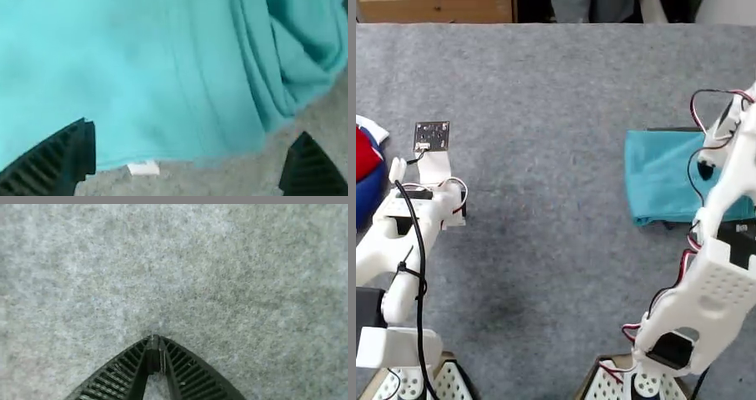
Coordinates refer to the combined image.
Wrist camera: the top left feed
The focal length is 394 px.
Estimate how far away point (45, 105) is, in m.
0.203
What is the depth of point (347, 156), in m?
0.206
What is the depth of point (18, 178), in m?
0.100
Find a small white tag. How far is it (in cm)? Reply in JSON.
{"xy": [144, 169], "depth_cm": 21.7}
